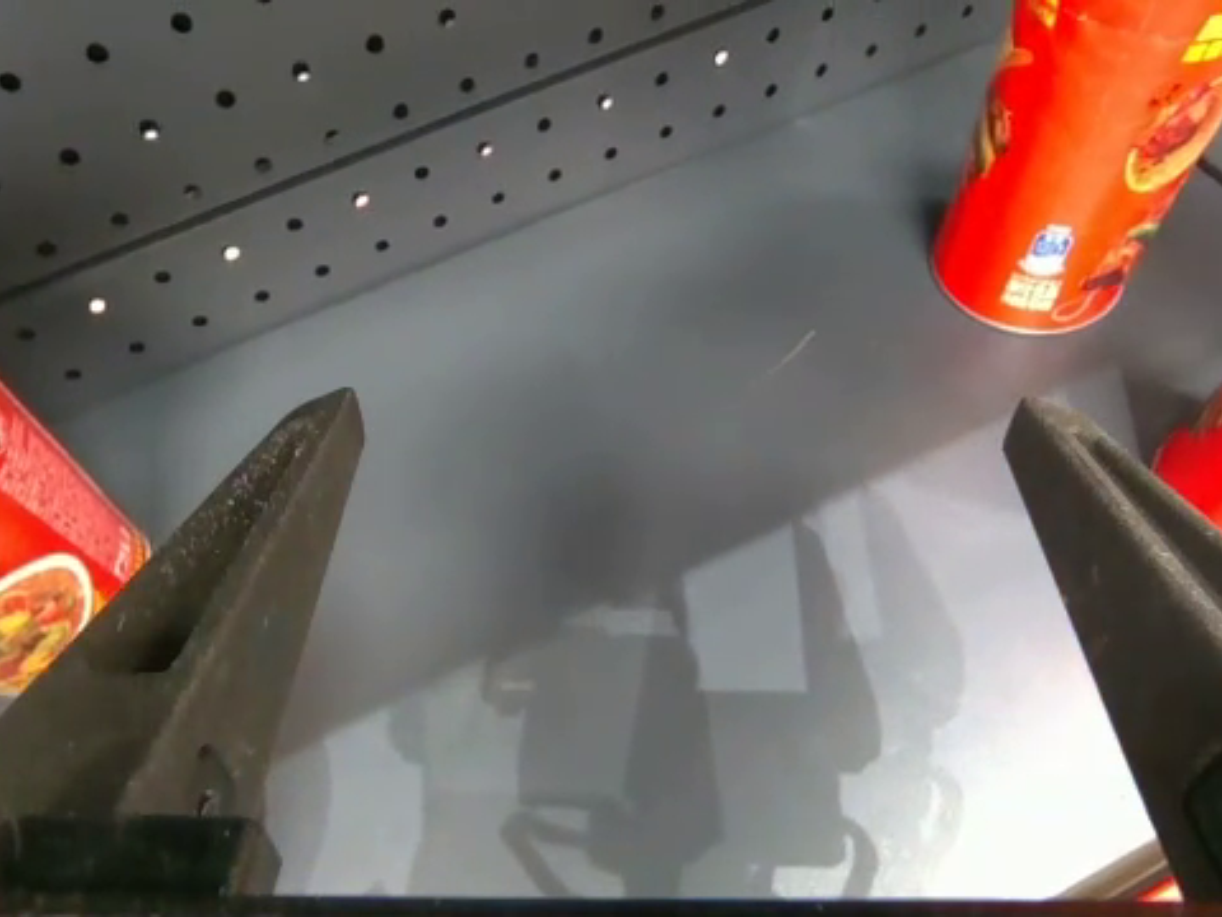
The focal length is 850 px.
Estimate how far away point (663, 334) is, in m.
0.31
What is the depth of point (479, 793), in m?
0.23
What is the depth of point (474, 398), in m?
0.30
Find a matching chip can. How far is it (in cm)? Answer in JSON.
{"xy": [1123, 72], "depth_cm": 21.0}
